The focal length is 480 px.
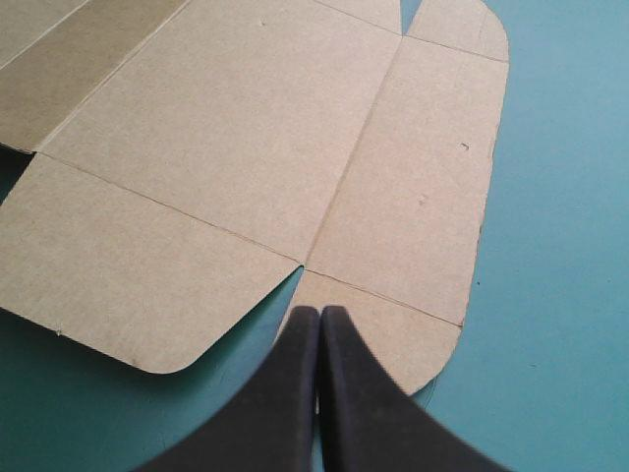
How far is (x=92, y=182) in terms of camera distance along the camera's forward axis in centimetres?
30.1

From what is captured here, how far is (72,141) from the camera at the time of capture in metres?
0.317

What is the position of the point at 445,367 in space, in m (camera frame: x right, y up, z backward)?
(0.071, -0.083, -0.263)

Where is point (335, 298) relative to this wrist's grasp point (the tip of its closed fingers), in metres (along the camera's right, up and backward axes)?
(0.011, -0.016, -0.152)

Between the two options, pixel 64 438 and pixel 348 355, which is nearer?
pixel 348 355

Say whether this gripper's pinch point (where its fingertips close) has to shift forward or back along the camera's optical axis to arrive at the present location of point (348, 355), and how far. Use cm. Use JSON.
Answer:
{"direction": "back", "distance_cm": 2.9}

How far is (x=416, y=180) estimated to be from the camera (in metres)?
0.334

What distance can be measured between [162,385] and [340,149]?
0.189 m

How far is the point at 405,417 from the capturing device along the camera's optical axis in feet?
0.240

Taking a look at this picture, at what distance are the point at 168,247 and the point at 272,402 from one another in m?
0.218

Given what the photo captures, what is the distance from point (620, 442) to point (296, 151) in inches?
9.72

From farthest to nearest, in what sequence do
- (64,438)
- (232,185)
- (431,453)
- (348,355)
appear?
(232,185) > (64,438) > (348,355) > (431,453)

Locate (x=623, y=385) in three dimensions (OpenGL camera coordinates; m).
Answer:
(0.168, -0.094, -0.265)

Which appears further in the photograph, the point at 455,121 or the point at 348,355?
the point at 455,121

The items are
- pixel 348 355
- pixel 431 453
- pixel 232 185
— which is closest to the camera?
pixel 431 453

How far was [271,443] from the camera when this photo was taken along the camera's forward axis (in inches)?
2.55

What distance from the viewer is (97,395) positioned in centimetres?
23.7

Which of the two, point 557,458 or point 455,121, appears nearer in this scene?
point 557,458

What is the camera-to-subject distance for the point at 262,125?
0.346m

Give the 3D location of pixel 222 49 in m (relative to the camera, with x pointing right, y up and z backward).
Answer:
(-0.072, 0.130, -0.388)

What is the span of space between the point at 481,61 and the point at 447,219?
7.24 inches

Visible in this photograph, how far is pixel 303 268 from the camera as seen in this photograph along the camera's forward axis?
284mm

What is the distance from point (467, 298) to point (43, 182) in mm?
263

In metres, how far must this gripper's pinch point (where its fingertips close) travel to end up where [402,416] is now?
0.050

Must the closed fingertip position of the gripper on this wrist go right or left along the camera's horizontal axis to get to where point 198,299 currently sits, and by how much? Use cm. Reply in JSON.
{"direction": "left", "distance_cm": 6.4}

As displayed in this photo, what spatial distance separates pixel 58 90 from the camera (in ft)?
1.117

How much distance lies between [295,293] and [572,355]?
15.8cm
